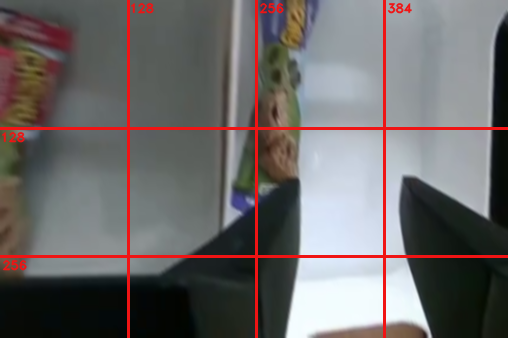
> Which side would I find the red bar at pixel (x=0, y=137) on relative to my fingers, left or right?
Left
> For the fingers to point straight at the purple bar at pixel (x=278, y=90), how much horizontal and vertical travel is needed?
Left 2.9 centimetres, up 0.3 centimetres
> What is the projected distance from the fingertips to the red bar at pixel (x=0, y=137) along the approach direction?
Approximately 5.0 centimetres
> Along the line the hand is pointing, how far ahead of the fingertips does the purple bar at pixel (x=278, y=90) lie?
Approximately 9.9 centimetres
